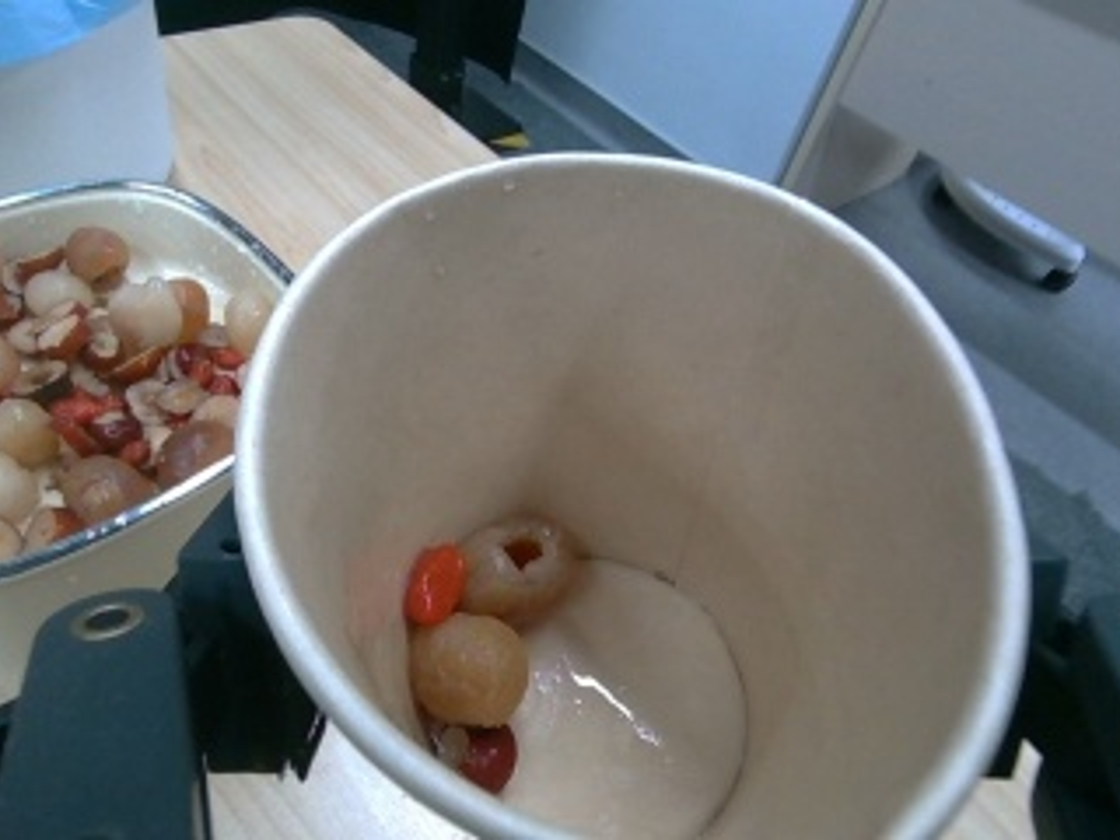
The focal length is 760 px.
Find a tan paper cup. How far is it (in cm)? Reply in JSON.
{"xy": [600, 341], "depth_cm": 12.1}
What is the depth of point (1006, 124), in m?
1.18
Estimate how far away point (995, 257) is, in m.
1.71
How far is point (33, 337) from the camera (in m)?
0.24
